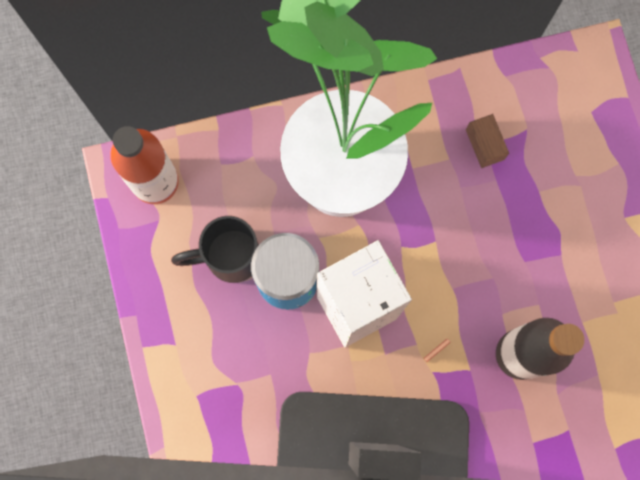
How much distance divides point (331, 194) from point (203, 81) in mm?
424

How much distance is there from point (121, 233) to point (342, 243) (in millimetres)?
266

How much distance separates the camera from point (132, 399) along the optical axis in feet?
6.603

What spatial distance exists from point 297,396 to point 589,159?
457 mm

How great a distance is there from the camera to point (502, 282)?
120.5cm

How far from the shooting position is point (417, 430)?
3.821ft

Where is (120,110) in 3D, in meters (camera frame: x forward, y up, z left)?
(1.467, 0.189, 0.290)

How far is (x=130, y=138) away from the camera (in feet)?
3.424

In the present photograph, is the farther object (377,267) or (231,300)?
(231,300)

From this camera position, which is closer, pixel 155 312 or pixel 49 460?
pixel 155 312

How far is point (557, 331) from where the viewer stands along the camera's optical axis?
964mm

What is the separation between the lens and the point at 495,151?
3.925ft

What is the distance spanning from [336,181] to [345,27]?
25.9cm

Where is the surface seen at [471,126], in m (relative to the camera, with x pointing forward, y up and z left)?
(1.203, 0.135, -0.181)

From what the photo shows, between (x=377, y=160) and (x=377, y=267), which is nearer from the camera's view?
(x=377, y=267)

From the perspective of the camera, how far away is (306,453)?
116.0 centimetres

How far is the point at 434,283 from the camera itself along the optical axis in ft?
3.952
